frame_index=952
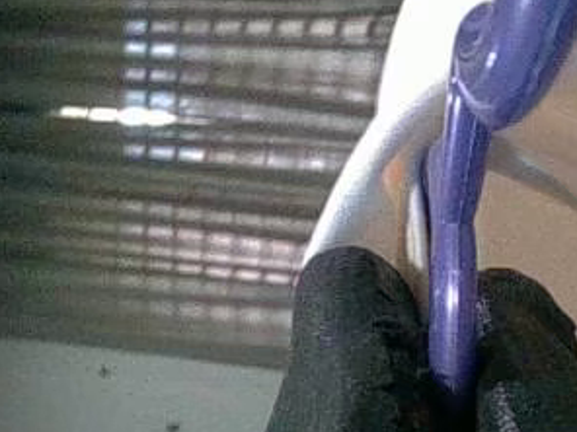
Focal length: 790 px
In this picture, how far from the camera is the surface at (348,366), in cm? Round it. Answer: Approximately 7 centimetres.
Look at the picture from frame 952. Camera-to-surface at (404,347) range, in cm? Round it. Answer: Approximately 7 centimetres.
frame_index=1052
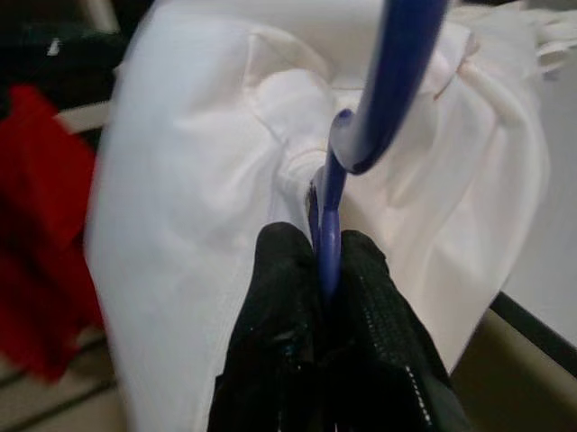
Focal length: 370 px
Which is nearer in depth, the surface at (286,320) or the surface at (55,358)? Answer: The surface at (286,320).
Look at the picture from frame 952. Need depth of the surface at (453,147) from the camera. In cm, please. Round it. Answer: Approximately 8 centimetres.
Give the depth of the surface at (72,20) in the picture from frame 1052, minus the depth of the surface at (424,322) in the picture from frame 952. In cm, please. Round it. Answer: 83 centimetres.
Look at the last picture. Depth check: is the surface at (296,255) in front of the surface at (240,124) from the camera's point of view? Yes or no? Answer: Yes.
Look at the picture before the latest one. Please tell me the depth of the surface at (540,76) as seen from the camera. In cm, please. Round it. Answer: Approximately 6 centimetres.
